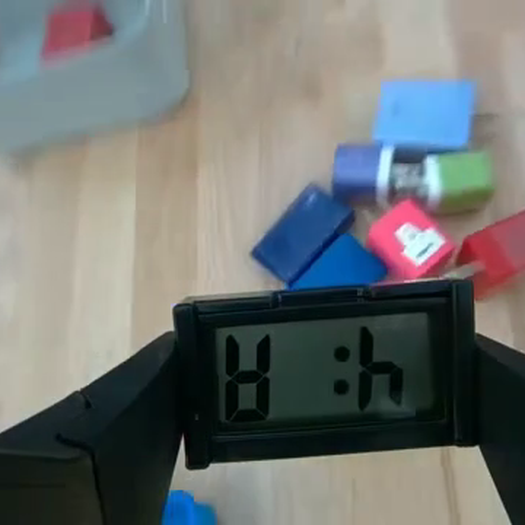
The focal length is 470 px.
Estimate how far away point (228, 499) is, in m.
0.27
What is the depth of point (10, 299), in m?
0.34
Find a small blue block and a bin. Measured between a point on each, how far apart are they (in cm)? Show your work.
Small blue block: at (426, 107), depth ≈ 28.4 cm
Bin: at (21, 101), depth ≈ 30.9 cm
Difference across the image ≈ 25.9 cm
Depth difference = 30.9 - 28.4 = 2.5 cm
Straight-line distance = √(difference across the image² + depth difference²) = √(25.9² + 2.5²) = 26.0 cm
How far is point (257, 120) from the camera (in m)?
0.34
